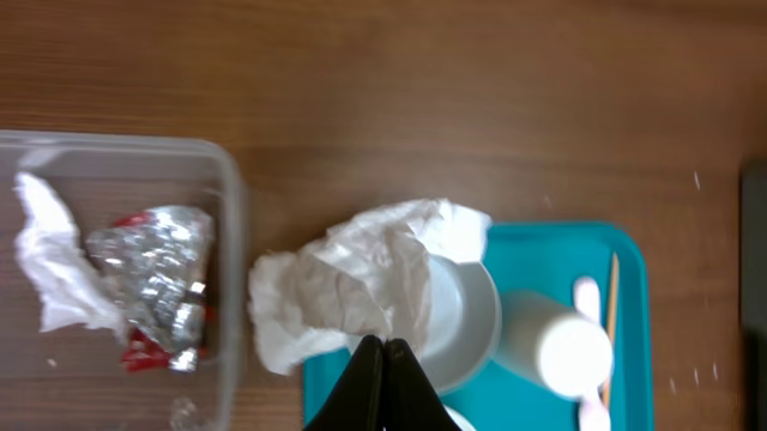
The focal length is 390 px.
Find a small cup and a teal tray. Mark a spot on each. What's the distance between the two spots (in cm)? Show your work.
Small cup: at (555, 347), depth: about 26.3 cm
Teal tray: at (542, 255), depth: about 35.1 cm
Offset across the image: about 6.0 cm
Depth offset = 35.1 - 26.3 = 8.8 cm
Total distance = sqrt(offset across the image^2 + depth offset^2) = sqrt(6.0^2 + 8.8^2) = 10.7 cm
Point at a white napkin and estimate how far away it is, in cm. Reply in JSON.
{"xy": [62, 274], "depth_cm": 27.4}
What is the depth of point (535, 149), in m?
0.358
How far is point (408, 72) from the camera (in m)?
0.348
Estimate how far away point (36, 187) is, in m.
0.297
